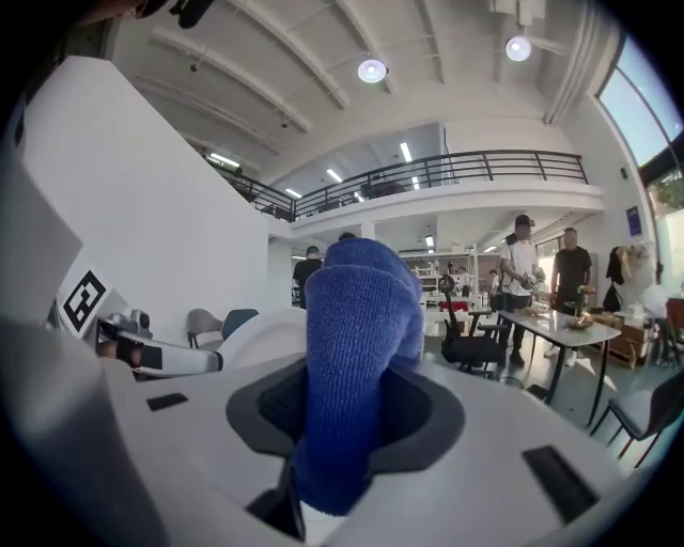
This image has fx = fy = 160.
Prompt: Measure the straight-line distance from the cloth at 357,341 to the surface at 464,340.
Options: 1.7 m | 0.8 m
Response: 1.7 m

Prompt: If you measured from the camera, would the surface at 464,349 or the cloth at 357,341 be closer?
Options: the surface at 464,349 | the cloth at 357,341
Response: the cloth at 357,341

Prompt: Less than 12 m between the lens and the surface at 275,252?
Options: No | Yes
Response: Yes

